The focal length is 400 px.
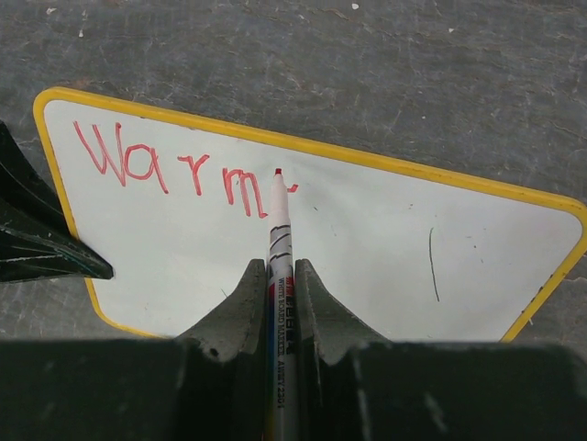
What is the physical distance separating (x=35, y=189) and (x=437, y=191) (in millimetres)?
253

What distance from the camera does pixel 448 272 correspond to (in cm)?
22.3

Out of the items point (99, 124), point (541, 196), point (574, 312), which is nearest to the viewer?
point (541, 196)

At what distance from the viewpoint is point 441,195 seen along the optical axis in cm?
19.4

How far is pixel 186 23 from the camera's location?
0.408 m

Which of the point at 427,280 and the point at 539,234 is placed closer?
the point at 539,234

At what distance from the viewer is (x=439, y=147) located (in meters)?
0.372

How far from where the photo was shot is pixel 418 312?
0.248 m

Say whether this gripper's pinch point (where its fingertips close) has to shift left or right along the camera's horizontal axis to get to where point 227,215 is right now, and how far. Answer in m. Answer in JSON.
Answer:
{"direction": "left", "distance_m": 0.035}

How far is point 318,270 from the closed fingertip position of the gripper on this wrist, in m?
0.098

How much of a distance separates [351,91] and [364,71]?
0.025m

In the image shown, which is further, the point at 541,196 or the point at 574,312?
the point at 574,312

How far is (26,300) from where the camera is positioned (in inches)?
14.39

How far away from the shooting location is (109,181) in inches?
9.32

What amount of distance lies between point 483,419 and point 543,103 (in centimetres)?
42.8

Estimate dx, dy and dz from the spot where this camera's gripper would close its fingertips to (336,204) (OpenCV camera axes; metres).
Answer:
(0.026, -0.026, 0.062)

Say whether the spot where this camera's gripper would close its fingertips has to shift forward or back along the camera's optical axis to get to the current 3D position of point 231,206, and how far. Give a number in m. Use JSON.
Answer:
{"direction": "forward", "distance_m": 0.079}

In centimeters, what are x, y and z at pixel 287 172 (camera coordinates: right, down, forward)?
(-0.3, -2.5, 20.6)

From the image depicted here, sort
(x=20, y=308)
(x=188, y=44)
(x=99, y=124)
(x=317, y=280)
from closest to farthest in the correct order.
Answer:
(x=317, y=280) < (x=99, y=124) < (x=20, y=308) < (x=188, y=44)

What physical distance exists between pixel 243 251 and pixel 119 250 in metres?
0.094

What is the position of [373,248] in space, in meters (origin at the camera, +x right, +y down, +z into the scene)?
(0.045, 0.016, 0.225)

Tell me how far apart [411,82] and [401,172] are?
231 millimetres

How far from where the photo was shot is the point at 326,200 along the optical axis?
0.694 ft

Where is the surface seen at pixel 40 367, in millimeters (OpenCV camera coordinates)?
(-20, 12, 31)

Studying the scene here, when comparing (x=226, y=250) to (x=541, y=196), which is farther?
(x=226, y=250)

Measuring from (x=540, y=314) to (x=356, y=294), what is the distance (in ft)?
0.654

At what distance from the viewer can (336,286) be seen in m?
0.250
